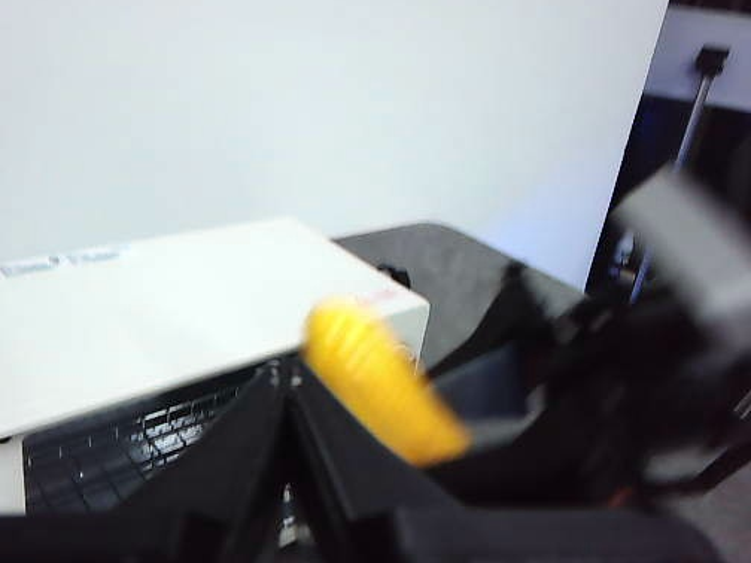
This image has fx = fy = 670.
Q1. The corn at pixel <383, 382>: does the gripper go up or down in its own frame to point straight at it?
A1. Down.

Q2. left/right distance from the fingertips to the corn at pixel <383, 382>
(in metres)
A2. Right 0.037 metres.

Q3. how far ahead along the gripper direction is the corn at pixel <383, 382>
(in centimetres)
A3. 12.0 centimetres.

